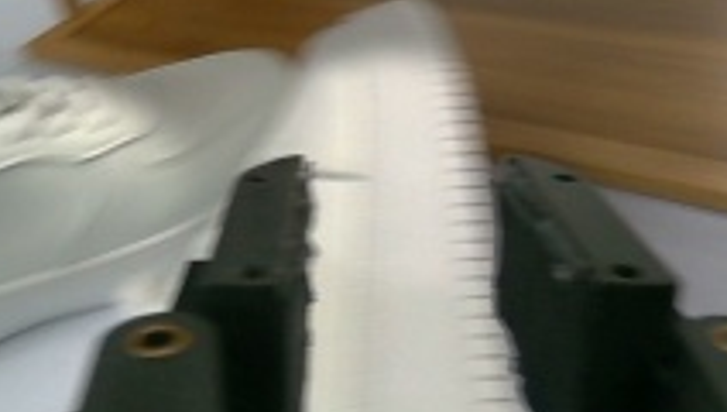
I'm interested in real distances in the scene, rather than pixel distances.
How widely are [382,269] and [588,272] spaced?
0.108 metres

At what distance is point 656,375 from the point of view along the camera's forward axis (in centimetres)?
7.6

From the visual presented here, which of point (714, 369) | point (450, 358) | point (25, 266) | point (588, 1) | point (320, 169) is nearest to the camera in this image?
point (714, 369)

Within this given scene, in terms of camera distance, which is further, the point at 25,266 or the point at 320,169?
the point at 25,266

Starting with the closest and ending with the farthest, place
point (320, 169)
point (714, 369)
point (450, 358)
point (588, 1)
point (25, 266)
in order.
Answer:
point (714, 369) < point (450, 358) < point (320, 169) < point (25, 266) < point (588, 1)

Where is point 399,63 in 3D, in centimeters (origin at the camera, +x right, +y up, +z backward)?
(1.1, 4.3, -22.5)

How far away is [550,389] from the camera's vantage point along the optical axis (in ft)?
0.276

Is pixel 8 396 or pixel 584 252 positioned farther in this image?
pixel 8 396

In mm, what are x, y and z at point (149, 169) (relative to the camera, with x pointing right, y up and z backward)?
(-82, 14, -284)

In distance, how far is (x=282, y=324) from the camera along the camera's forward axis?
7.5cm

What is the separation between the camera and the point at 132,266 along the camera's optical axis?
0.296 meters

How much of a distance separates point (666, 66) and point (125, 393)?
1.192ft

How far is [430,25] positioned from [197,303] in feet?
0.600

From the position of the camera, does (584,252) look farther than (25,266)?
No

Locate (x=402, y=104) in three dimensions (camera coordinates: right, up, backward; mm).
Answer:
(11, 29, -211)

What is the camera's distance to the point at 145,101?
29.6cm

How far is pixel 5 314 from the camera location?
0.936ft

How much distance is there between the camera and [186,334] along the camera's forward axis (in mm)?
70

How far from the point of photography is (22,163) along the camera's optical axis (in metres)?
0.262

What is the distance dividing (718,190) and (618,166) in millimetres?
39

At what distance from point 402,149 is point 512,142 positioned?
0.492 feet

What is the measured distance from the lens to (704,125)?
0.334 metres
